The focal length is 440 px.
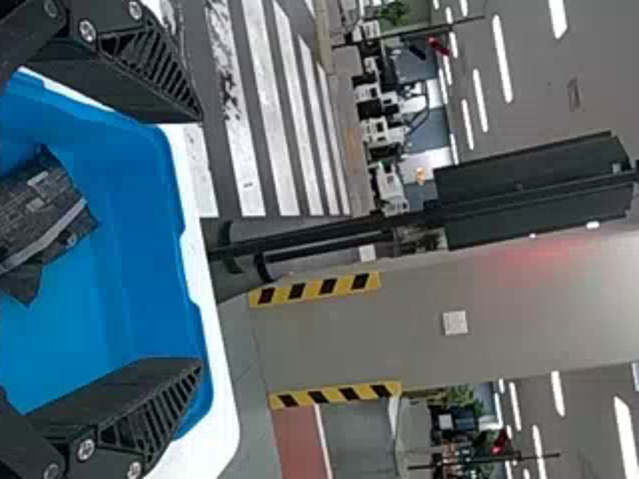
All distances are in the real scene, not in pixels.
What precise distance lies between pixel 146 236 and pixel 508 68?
6896 mm

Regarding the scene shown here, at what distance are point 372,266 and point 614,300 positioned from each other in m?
1.38

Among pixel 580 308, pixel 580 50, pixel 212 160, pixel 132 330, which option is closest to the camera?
pixel 132 330

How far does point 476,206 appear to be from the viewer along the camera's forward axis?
5.200ft

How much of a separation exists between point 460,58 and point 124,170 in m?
9.60

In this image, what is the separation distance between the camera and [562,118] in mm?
4348

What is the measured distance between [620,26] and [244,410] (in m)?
3.56

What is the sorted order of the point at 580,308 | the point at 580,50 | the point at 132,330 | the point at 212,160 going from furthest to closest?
the point at 580,50
the point at 212,160
the point at 580,308
the point at 132,330

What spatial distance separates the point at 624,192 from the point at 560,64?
3353 mm

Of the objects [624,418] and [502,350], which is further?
[624,418]

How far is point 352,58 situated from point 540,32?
3.21m

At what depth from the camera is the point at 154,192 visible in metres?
0.50

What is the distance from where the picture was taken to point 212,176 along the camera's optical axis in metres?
2.49

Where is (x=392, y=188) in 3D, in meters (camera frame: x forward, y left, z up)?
(9.766, -1.673, 1.159)

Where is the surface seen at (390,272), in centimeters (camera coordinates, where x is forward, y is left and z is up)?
(242.3, -40.3, -18.6)

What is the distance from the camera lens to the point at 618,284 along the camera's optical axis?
7.004 ft

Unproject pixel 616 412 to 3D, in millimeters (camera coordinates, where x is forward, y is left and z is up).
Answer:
(4026, -2945, -1723)

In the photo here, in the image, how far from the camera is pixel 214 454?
637 mm

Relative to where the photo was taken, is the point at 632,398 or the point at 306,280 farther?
the point at 632,398

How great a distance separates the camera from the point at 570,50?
3.84 metres

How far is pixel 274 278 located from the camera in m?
3.09

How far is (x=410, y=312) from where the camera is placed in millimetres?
2406
